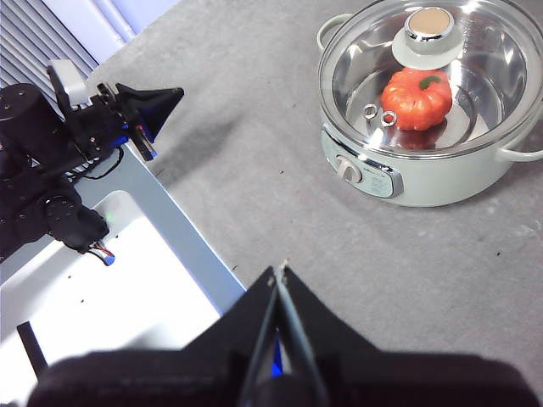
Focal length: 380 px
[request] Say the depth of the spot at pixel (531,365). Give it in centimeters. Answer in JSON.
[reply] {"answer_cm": 39.6}
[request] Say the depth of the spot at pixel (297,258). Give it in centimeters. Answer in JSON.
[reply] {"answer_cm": 51.1}
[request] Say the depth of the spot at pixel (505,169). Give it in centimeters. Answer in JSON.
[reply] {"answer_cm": 42.6}
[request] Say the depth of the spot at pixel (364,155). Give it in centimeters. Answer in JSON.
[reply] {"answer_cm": 41.1}
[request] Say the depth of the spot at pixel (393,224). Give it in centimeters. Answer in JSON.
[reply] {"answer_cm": 49.6}
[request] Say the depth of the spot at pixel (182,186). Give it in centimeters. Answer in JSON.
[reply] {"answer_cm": 60.7}
